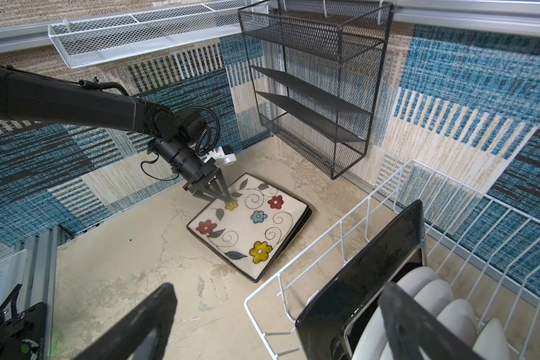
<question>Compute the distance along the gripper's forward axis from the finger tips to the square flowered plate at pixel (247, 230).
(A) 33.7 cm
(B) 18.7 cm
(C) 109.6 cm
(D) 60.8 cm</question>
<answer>(A) 33.7 cm</answer>
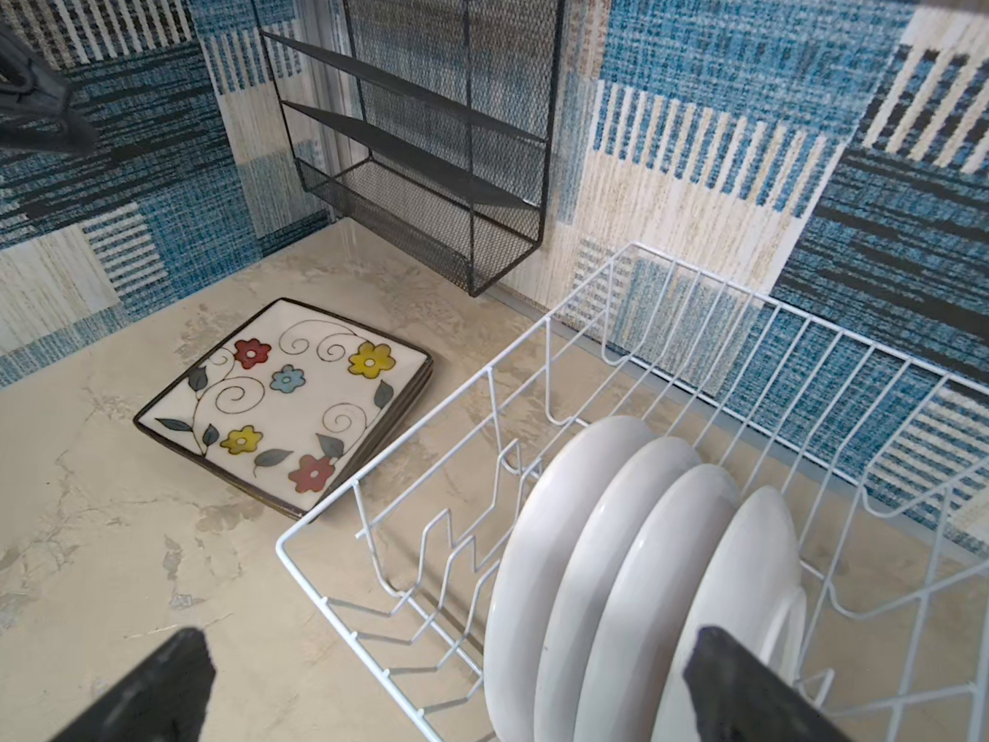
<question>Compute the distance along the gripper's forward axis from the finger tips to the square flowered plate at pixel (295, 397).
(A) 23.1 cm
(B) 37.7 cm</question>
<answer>(B) 37.7 cm</answer>
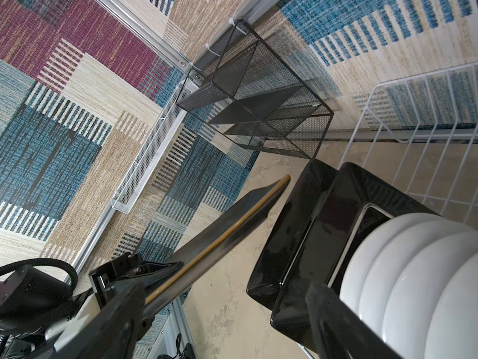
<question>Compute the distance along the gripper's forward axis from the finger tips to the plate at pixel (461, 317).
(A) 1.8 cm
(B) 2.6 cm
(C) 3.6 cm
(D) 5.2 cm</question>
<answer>(C) 3.6 cm</answer>
